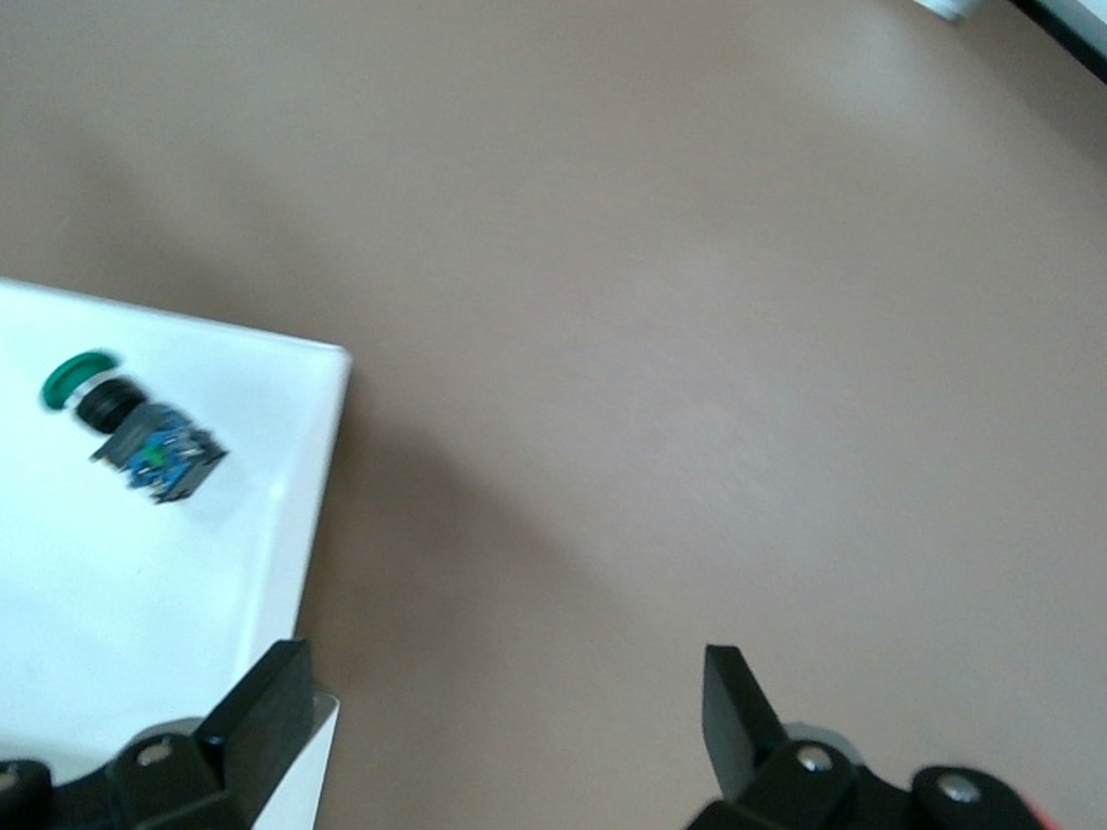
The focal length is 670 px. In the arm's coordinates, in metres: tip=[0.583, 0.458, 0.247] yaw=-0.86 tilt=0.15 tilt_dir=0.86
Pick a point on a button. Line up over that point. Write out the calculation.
Button: at (130, 433)
Where the gripper would land: (546, 527)
Offset right in the image ≈ -0.193 m
Offset up in the image ≈ 0.059 m
Image right, in the arm's axes = (cos(yaw), sin(yaw)) = (cos(-0.86), sin(-0.86)) = (0.652, -0.758)
Image up, in the arm's axes = (-sin(yaw), cos(yaw)) = (0.758, 0.652)
Move = offset right · image right + offset up · image up = -0.193 · (0.652, -0.758) + 0.059 · (0.758, 0.652) = (-0.081, 0.185) m
Goal = tip + move = (0.583, 0.458) + (-0.081, 0.185) = (0.502, 0.643) m
Length of the move = √((-0.081)² + 0.185²) = 0.202 m
Lined up already (within 0.02 m)? 0.202 ≥ 0.02, so no
